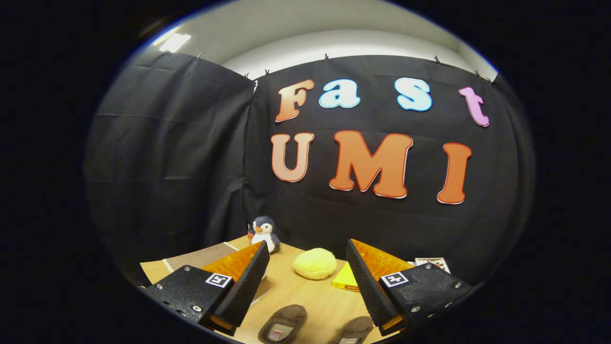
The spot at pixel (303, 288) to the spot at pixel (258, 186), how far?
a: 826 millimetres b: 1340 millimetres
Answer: a
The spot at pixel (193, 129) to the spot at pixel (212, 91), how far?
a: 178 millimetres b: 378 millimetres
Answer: b
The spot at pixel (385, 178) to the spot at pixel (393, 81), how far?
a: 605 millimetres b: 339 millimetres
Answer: a
